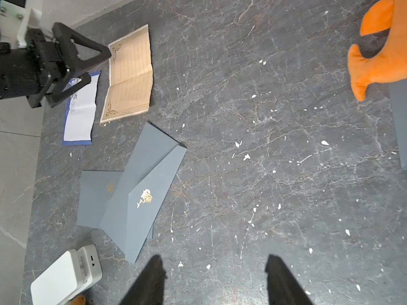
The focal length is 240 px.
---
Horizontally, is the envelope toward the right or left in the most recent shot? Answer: Left
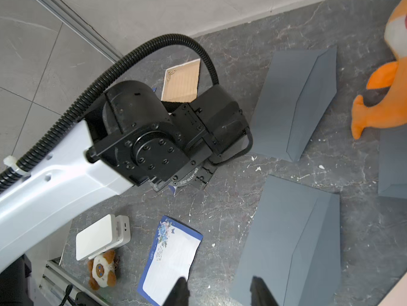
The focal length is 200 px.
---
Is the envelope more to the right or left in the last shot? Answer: Right
